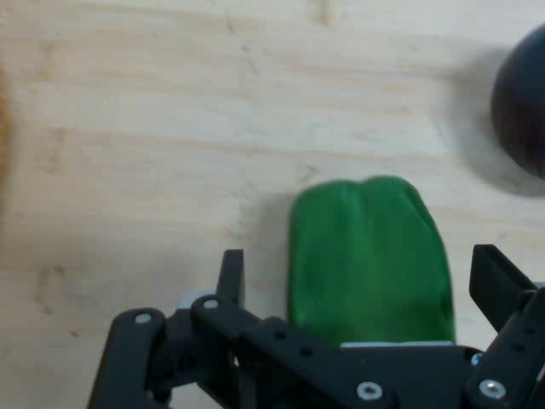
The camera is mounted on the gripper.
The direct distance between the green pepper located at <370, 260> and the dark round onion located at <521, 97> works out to 4.3 inches.
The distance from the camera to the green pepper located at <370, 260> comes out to 7.0 inches.
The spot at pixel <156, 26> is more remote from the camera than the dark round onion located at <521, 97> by 2.0 inches.
